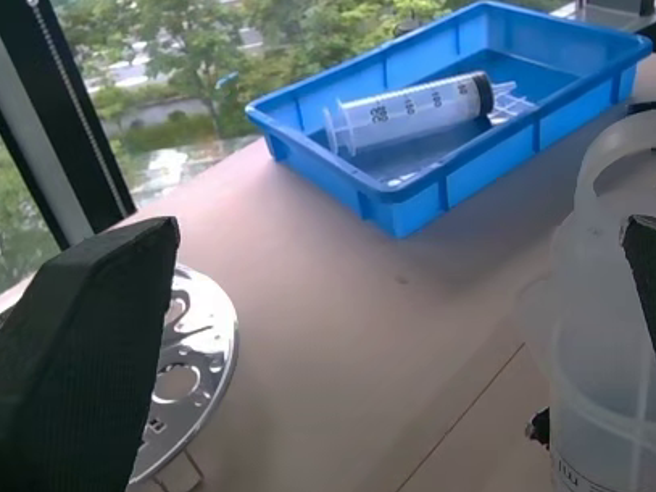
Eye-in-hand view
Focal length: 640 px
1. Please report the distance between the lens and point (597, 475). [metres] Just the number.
0.201
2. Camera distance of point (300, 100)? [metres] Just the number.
0.649
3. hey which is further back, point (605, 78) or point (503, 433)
point (605, 78)
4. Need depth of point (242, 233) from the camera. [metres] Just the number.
0.554
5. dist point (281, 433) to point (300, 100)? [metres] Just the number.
0.365
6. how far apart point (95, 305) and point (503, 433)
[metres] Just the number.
0.330
